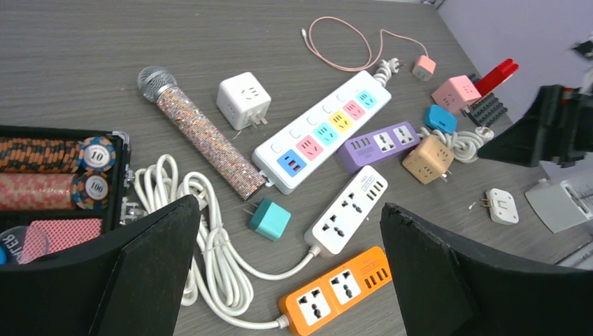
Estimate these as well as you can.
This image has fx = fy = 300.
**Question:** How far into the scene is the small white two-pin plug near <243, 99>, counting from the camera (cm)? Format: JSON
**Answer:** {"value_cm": 42.4}

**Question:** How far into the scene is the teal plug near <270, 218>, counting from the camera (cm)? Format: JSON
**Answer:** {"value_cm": 39.4}

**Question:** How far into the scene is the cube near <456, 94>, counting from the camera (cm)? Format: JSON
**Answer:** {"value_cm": 61.4}

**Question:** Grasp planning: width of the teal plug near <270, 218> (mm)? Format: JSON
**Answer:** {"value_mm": 44}

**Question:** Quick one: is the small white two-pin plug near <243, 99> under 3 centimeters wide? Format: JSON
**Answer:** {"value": false}

